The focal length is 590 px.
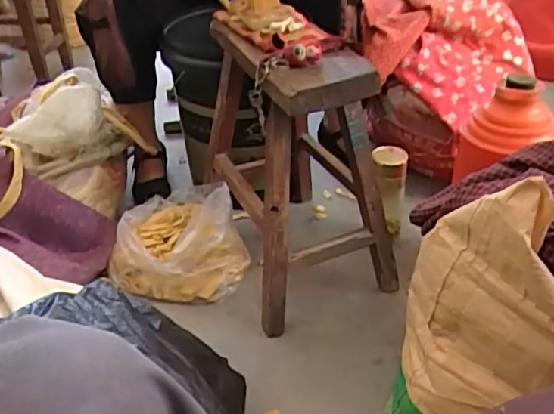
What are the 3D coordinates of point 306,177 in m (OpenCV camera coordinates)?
(0.064, -0.064, 1.309)

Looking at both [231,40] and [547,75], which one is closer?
[231,40]

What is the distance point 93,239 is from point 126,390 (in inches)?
34.26

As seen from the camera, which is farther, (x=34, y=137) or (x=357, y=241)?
(x=34, y=137)

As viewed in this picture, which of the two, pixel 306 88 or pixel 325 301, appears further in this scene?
pixel 325 301

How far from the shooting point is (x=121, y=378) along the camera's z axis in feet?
1.10

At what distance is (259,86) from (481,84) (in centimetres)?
61.0

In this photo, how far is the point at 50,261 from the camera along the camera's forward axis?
109.3 centimetres

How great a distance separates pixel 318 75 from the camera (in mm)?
830

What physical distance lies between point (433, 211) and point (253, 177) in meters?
0.49

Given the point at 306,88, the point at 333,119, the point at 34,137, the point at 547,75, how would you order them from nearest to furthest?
the point at 306,88, the point at 34,137, the point at 333,119, the point at 547,75

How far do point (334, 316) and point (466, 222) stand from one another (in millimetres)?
444

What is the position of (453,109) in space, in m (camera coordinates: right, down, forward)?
(0.374, -0.207, 1.253)

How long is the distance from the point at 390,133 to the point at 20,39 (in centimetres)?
139.0

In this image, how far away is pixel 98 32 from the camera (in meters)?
1.17

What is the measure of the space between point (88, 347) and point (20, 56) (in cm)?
207.0

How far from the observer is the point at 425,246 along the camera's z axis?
74.9cm

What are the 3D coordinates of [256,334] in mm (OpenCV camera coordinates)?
(-34, 215, 999)

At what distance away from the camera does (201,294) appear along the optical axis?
1.07 meters

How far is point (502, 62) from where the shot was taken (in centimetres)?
130.3

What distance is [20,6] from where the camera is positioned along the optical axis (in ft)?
6.61

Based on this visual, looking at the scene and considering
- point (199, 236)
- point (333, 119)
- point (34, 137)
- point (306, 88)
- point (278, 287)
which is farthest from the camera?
point (333, 119)

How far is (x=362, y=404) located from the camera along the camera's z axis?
862 millimetres
